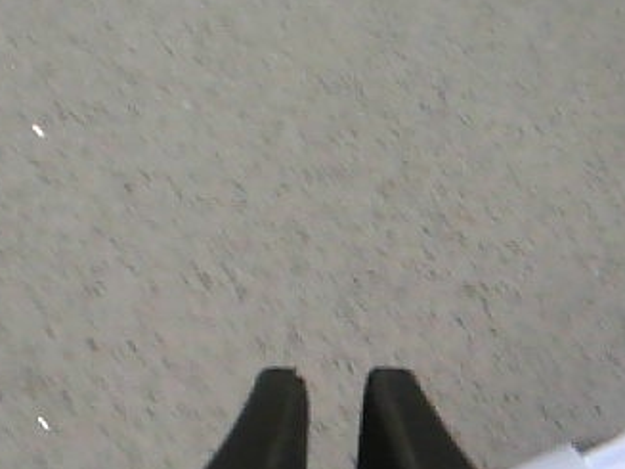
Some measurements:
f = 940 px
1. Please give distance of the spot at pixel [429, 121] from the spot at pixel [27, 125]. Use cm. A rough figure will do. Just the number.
21
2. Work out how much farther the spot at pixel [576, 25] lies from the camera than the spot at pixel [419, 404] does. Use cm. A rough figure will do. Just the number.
52
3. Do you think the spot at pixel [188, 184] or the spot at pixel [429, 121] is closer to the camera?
spot at pixel [188, 184]
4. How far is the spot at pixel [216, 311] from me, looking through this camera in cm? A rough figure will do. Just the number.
37
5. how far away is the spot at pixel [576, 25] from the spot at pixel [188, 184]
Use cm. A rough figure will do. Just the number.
33
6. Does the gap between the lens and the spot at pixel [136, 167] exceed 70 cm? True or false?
False.
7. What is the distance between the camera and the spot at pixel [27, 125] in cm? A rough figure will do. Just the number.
40
